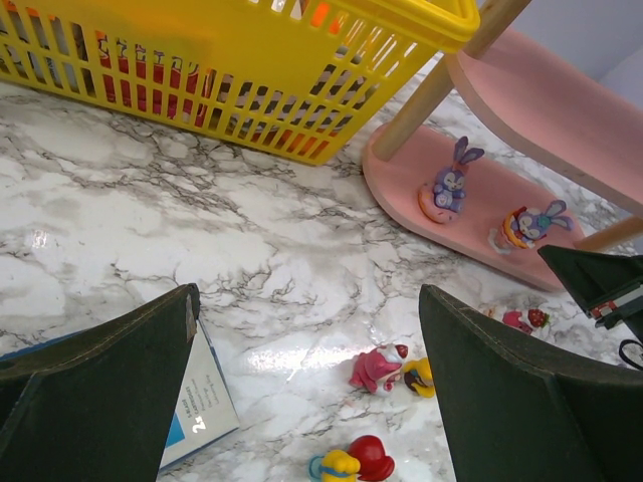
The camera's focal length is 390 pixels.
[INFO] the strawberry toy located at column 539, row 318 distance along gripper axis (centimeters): 13.8
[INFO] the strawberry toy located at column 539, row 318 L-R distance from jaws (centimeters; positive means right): 24.9
